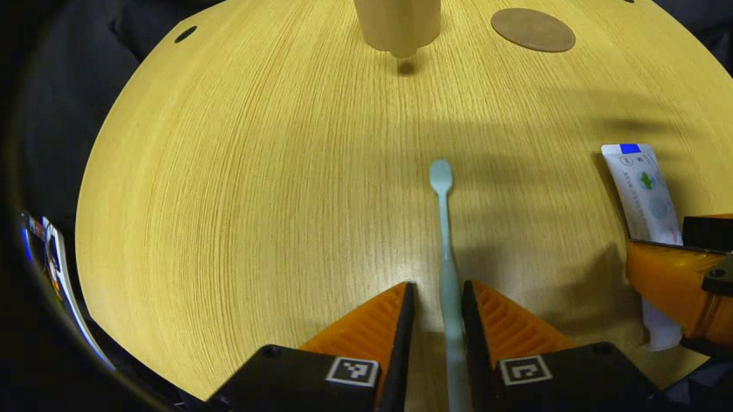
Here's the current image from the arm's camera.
Prompt: Of the round brown coaster @ (x=532, y=29) and the slim pale-green plastic toothbrush @ (x=443, y=258), is the latter farther from the camera?
Response: No.

Prompt: I need to know which of pixel (x=471, y=174) and the round light-wood desktop @ (x=251, y=188) is farther from the camera.
Response: The round light-wood desktop @ (x=251, y=188).

Prompt: I want the one farther from the camera, pixel (x=485, y=343) or pixel (x=355, y=303).
Response: Pixel (x=355, y=303).

Prompt: What's the length of the vector from the round brown coaster @ (x=532, y=29) to the slim pale-green plastic toothbrush @ (x=443, y=258)? A rough figure will do. Spell it out.
Response: Two hundred forty-seven millimetres.

Prompt: What's the range from the camera to pixel (x=511, y=102)? A rough figure will do. Spell it out.
Response: One hundred fifty-seven millimetres.

Prompt: Pixel (x=395, y=230) closer than 100 millimetres to the lens?
Response: No.

Prompt: the depth at pixel (x=424, y=250)? A rough figure will do. Spell it out.
Response: One hundred forty-three millimetres.

Prompt: Report the depth value at pixel (x=381, y=135). A rough figure will do. Spell it out.
Response: One hundred seventy-one millimetres.

